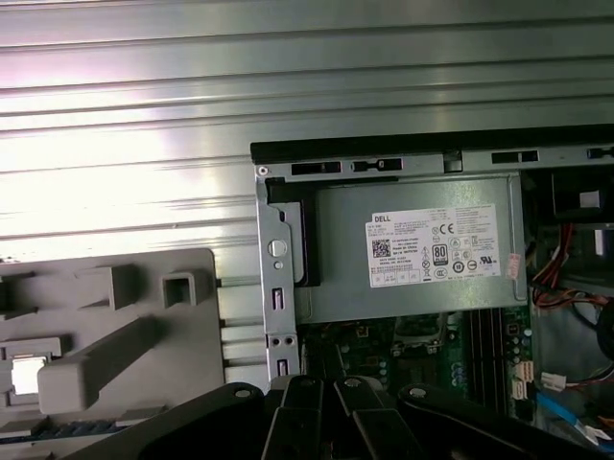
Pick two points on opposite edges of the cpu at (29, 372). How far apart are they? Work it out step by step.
True size ≈ 3.5 cm
Opposite edges: (29, 356), (29, 394)
Apparent size = 394 - 356 = 38 px
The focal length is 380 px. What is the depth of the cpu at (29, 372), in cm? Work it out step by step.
Depth = focal length · true size / apparent size = 380 · 3.5 / 38 = 35.0 cm
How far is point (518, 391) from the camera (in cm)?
36.1
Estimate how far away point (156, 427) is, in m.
0.09
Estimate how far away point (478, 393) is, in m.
0.36
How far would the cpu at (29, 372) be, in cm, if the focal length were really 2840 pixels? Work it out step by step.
Depth = focal length · true size / apparent size = 2840 · 3.5 / 38 = 261.6 cm
